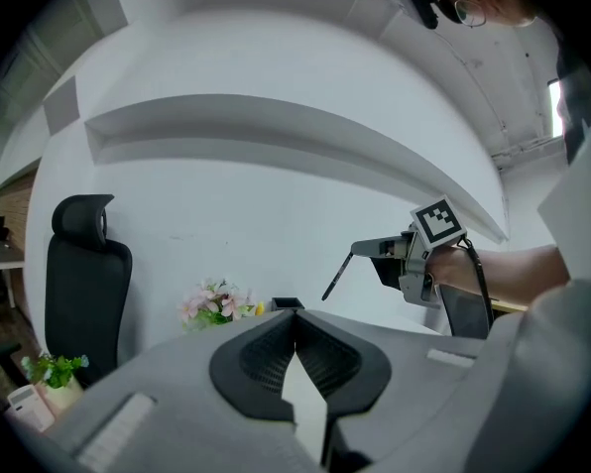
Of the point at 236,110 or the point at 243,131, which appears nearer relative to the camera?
the point at 236,110

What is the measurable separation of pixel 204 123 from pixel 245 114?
0.574ft

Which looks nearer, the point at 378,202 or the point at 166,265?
the point at 166,265

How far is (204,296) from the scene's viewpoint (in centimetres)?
30.4

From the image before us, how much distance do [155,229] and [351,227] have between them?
0.727 meters

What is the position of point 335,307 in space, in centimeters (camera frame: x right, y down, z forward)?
(15.6, 27.7, 53.6)

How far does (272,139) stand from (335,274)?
1.868ft

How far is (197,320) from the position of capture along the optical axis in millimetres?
307

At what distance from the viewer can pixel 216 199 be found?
462mm

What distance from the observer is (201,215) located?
0.449 m

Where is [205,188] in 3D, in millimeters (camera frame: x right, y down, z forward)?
(-307, -164, 455)

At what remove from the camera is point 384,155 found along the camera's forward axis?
1.840 ft

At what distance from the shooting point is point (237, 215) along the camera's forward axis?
0.475 m

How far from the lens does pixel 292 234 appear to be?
1.682 ft

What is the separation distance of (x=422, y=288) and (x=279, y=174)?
1.692 ft

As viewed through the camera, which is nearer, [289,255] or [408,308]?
[289,255]

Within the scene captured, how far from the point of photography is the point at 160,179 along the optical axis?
1.362 feet
